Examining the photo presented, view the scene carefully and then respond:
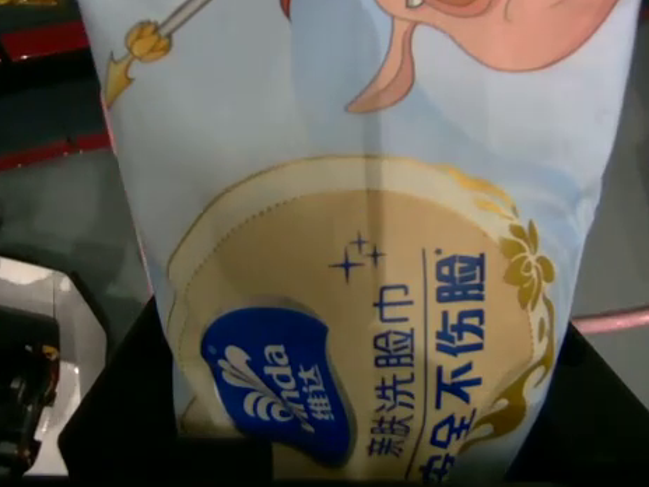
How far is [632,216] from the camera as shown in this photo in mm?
1582

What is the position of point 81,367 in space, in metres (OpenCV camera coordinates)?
(-0.488, 0.248, 0.892)

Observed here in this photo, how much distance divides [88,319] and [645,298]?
1.708 meters

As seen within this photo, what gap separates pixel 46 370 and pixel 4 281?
192mm

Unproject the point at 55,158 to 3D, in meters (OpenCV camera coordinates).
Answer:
(-0.628, -0.197, 1.027)

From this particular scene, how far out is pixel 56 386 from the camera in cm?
87.3

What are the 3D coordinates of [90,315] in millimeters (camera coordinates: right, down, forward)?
(-477, 146, 903)

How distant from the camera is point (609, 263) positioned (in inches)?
61.26

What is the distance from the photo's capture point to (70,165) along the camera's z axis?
3.413 ft

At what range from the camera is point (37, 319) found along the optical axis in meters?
0.869

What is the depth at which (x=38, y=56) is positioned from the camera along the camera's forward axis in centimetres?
64.4

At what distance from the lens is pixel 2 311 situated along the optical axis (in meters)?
0.853

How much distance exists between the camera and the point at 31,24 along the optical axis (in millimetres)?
618

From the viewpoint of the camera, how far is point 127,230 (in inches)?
43.20
